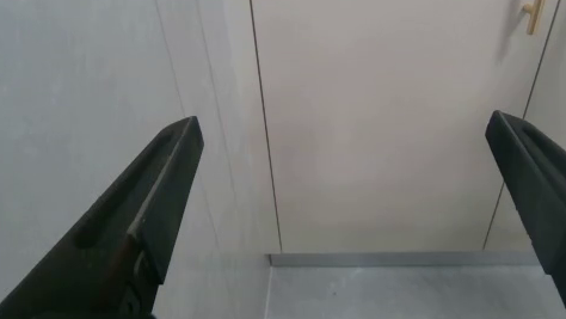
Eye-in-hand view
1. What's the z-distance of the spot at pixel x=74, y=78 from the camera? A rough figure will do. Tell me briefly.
Approximately 19 centimeters.
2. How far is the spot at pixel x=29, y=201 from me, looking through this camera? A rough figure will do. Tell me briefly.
Estimated at 17 centimeters.
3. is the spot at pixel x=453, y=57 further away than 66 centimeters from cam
no
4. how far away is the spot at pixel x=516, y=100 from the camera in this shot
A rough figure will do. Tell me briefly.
Depth: 55 centimeters.
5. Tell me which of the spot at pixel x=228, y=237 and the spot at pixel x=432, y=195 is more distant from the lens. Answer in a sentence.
The spot at pixel x=432, y=195 is the more distant one.
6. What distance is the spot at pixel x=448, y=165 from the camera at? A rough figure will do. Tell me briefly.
About 63 centimeters from the camera.
